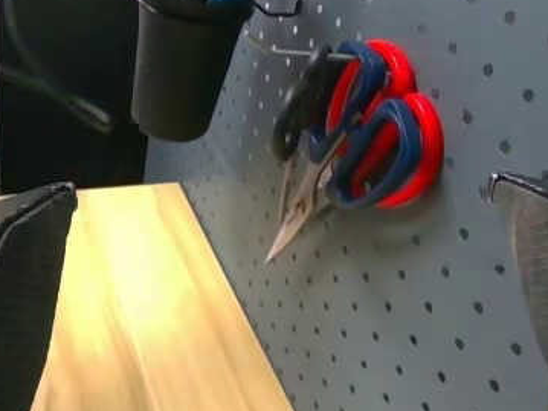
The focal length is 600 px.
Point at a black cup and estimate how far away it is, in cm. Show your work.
Position in the image: (186, 37)
Edge pixels: (138, 47), (232, 50)
Size in the image = sqrt((232 - 138)^2 + (50 - 47)^2) = 94 px
Actual size ≈ 6.7 cm
Depth = focal length * actual size / size in the image = 600 * 6.7 / 94 = 42.8 cm
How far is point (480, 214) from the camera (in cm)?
26.2
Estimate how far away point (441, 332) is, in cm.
28.9
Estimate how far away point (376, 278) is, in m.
0.336
